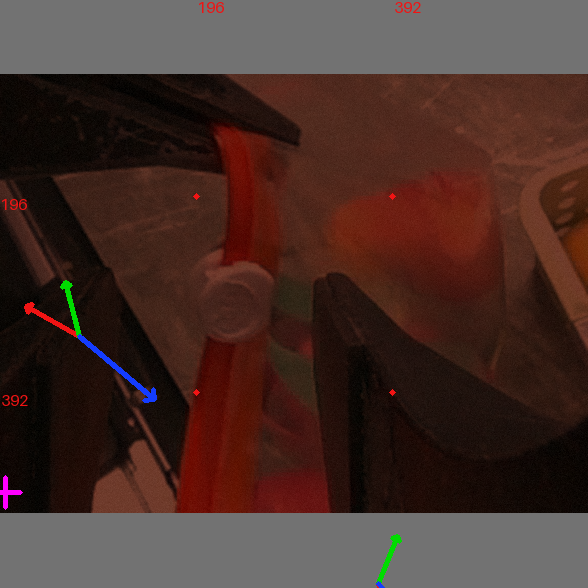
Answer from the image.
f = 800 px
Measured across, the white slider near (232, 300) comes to 1.4 cm.
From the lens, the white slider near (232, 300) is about 14.8 cm away.
